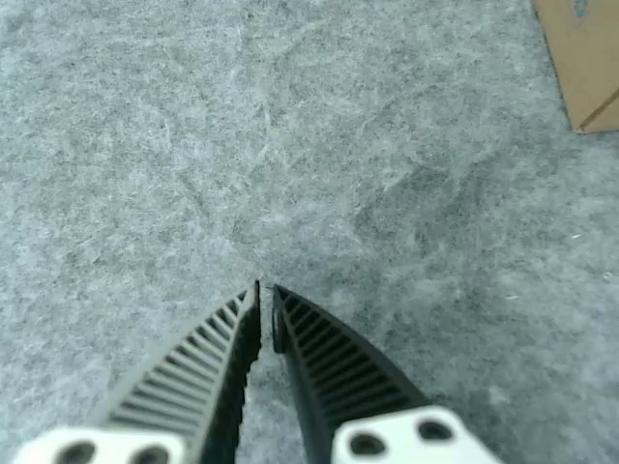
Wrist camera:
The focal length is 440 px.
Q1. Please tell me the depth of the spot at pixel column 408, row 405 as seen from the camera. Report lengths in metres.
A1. 0.083 metres

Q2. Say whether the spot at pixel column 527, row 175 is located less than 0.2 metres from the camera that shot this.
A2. Yes

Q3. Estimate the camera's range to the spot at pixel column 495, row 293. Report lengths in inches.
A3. 5.9 inches

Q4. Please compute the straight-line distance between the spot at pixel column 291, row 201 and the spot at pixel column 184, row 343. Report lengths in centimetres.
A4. 7.6 centimetres

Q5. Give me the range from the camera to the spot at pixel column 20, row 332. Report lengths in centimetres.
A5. 15.5 centimetres

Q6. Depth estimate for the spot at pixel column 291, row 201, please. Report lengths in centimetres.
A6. 16.2 centimetres

